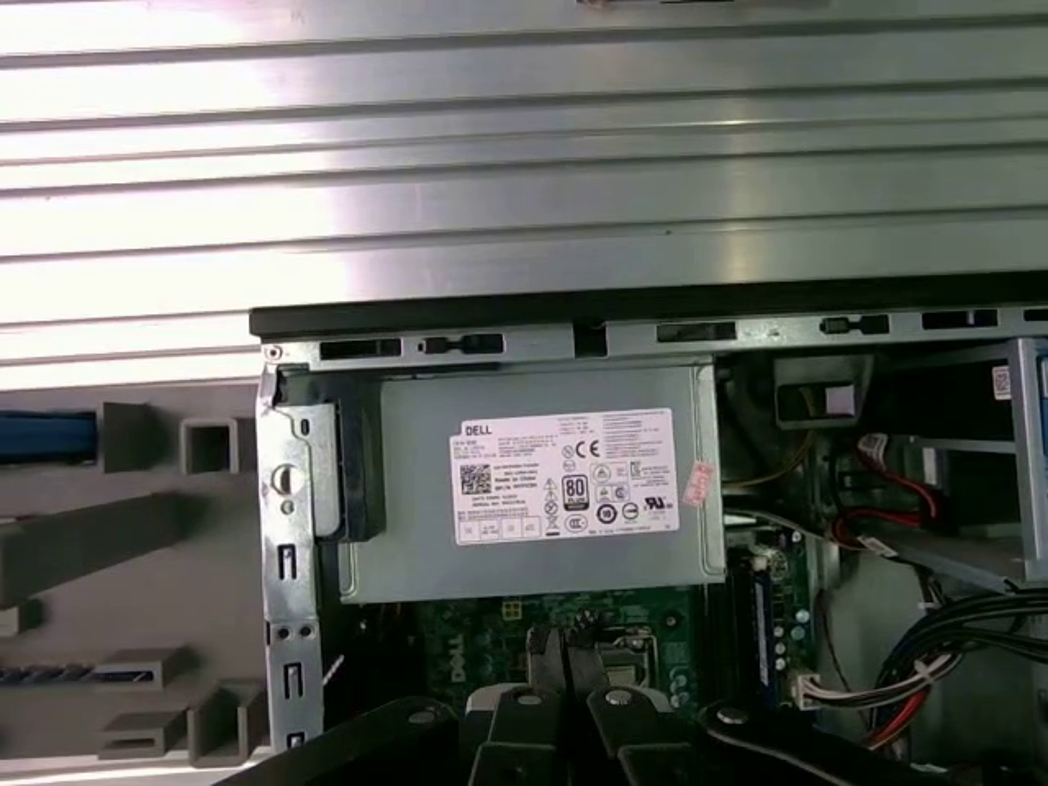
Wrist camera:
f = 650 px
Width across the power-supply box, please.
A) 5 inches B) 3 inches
B
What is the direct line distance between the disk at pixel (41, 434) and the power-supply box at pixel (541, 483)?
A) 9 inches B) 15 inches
A
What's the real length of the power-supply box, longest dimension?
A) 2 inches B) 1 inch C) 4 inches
C
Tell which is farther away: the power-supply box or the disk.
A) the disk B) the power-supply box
A
